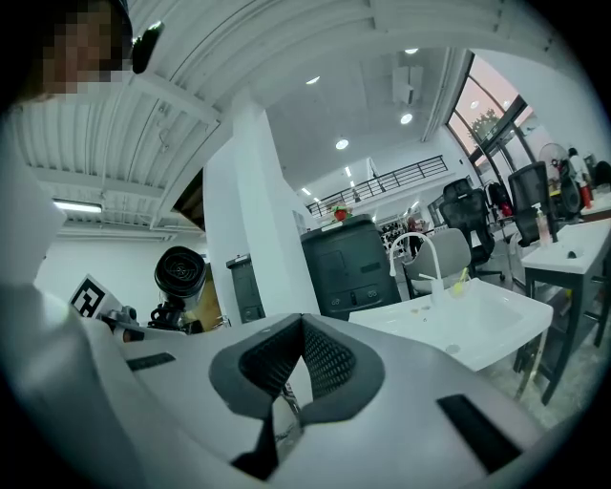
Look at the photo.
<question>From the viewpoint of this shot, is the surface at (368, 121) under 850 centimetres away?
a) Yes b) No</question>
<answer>a)</answer>
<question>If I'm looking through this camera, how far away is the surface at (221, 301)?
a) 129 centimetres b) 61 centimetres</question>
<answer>a)</answer>
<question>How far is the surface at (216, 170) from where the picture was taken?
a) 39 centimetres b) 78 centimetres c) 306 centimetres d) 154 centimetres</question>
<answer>d)</answer>
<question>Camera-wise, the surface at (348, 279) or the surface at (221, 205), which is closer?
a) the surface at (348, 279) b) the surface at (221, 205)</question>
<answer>a)</answer>
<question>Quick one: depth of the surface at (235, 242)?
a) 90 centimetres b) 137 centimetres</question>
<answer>b)</answer>
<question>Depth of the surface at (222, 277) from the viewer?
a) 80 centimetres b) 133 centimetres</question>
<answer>b)</answer>
